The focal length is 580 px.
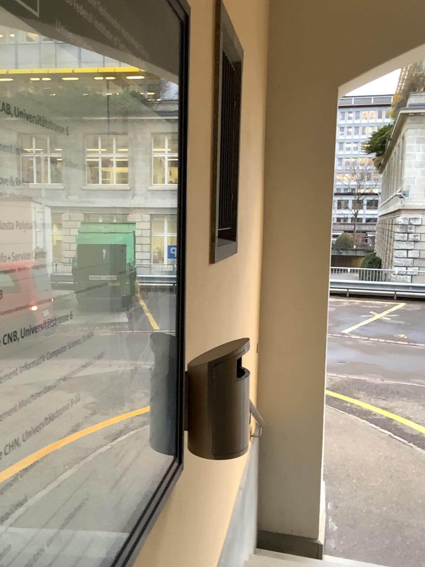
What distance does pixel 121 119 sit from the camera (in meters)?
1.00

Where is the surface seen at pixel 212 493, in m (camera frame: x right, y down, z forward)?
(0.00, 0.80, 2.26)

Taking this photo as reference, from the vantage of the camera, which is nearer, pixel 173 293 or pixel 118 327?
pixel 118 327

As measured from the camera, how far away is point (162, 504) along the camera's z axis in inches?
58.4

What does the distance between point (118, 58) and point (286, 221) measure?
3.11 m

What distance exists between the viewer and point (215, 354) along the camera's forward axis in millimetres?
1676

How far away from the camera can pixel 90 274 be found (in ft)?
2.94

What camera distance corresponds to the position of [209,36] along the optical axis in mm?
1856

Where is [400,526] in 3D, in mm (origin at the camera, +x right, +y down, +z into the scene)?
(1513, 1956, 4801)

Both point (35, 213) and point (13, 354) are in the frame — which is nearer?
point (13, 354)

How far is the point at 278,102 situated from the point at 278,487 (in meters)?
2.69

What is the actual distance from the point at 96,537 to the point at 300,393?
3292 mm

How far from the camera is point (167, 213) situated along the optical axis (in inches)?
52.2

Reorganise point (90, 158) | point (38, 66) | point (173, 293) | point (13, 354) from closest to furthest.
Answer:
1. point (13, 354)
2. point (38, 66)
3. point (90, 158)
4. point (173, 293)

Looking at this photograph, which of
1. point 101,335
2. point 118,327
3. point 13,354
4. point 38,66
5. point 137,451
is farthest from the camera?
point 137,451

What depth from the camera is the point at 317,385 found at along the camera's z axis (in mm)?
4125

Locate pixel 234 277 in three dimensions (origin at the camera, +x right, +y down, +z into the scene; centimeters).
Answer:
(10, -3, 279)

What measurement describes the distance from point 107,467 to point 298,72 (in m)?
3.47

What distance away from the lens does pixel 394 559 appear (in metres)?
4.32

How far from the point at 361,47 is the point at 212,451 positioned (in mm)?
3073

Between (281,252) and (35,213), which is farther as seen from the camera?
(281,252)

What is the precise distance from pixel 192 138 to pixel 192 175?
0.11 meters

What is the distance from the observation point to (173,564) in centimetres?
167
